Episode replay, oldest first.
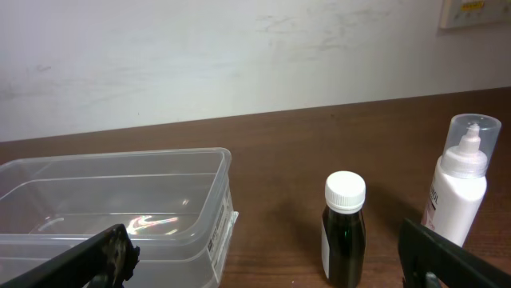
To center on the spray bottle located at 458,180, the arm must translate right.
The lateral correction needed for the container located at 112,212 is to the left.
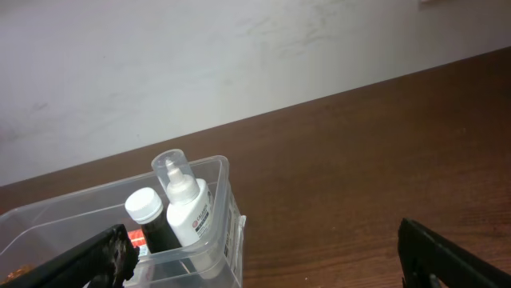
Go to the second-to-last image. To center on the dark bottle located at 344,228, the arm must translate right.
